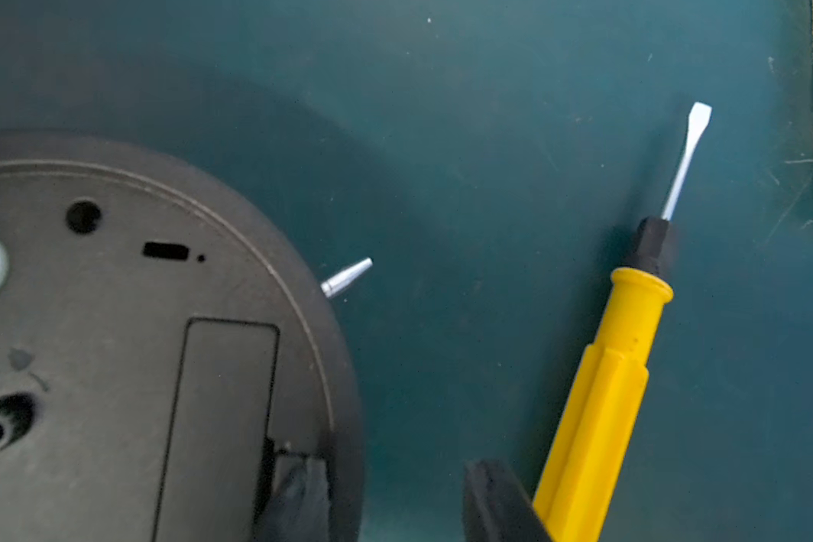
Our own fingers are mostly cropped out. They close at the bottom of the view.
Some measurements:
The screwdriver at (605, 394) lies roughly nine centimetres from the fingertips.
